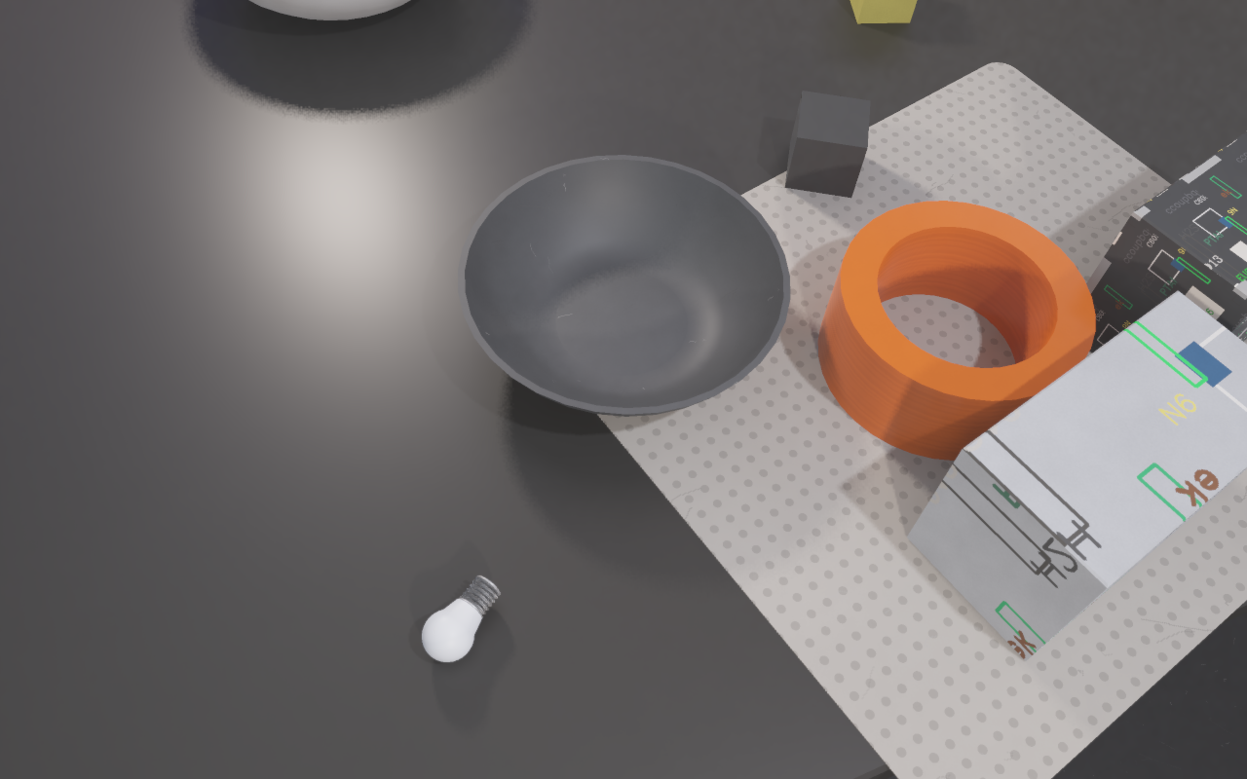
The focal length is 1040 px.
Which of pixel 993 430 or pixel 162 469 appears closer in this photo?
pixel 993 430

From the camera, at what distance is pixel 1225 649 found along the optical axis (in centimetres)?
120.4

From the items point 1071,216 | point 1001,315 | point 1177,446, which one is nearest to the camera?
point 1177,446

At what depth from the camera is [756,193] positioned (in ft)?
1.746

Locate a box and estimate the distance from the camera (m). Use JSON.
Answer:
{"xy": [1091, 473], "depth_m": 0.363}

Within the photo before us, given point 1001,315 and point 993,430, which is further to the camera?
point 1001,315

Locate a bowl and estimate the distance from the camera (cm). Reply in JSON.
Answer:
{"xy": [623, 284], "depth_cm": 49.0}

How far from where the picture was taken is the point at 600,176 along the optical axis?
491 millimetres

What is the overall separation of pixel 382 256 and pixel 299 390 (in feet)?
0.270

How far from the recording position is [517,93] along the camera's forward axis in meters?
0.566

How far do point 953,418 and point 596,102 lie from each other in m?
0.266

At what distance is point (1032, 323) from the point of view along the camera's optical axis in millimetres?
462

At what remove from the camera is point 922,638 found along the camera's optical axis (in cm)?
40.5

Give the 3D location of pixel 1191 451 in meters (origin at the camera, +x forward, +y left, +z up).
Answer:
(0.369, -0.202, -0.022)

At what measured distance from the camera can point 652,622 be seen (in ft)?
1.327

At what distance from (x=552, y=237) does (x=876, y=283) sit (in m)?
0.152

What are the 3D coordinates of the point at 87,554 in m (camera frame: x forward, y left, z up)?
(0.410, 0.212, -0.065)

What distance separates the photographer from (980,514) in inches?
14.86

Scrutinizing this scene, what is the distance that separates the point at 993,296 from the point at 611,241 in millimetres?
180
